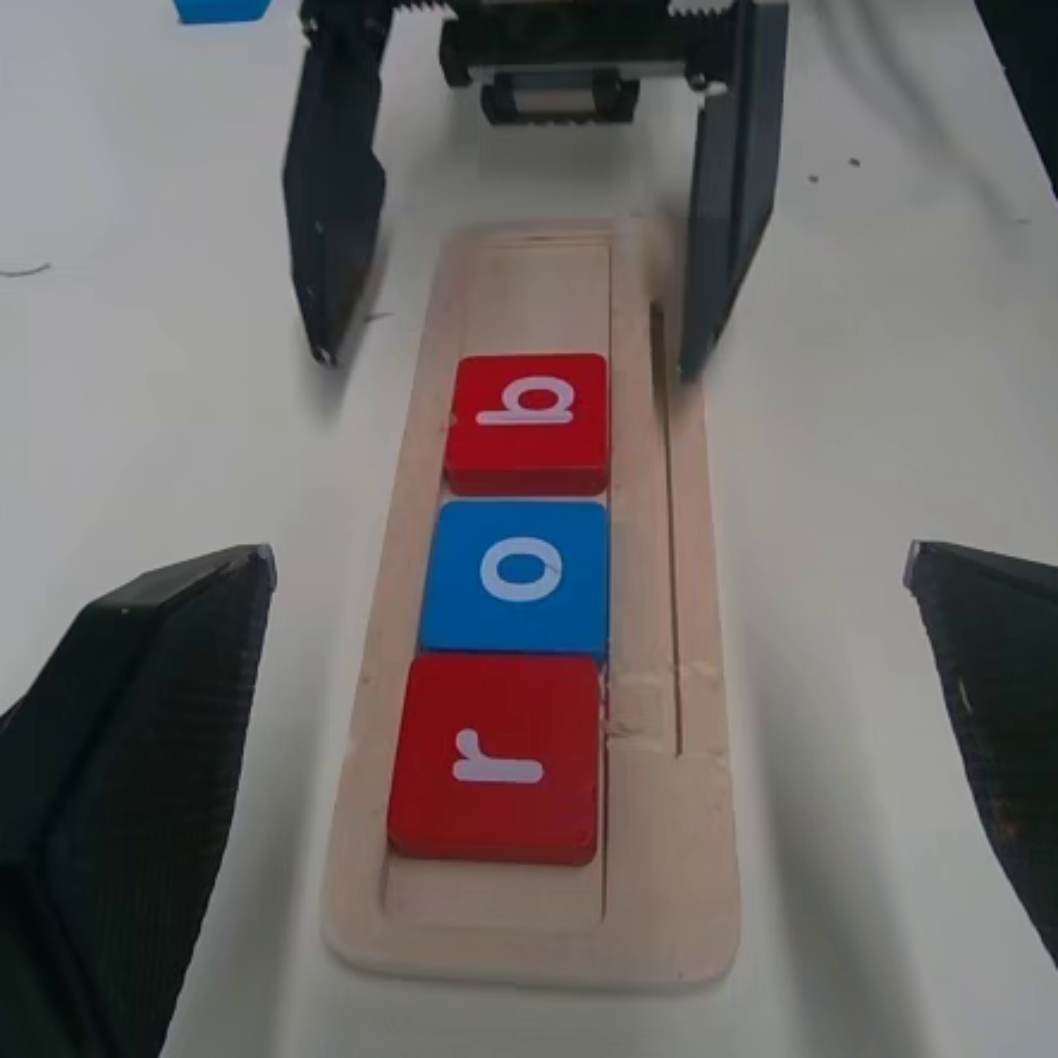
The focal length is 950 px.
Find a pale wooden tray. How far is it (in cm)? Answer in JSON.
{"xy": [646, 915], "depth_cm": 14.2}
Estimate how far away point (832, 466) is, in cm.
19.0
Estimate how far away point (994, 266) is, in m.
0.23
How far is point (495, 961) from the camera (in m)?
0.14
